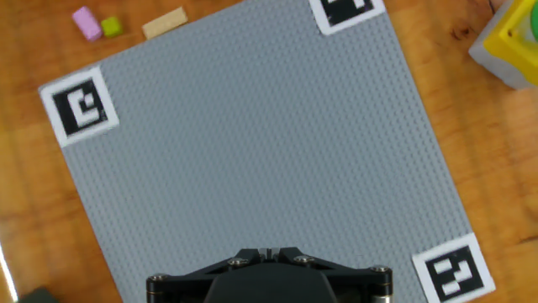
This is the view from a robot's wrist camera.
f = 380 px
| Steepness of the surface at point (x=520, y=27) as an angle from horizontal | 7° |
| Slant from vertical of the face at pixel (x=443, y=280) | 90° |
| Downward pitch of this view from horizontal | 87° |
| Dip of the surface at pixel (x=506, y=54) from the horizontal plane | 88° |
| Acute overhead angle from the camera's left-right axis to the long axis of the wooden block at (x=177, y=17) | 26° |
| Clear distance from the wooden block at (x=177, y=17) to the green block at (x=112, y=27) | 2 cm |
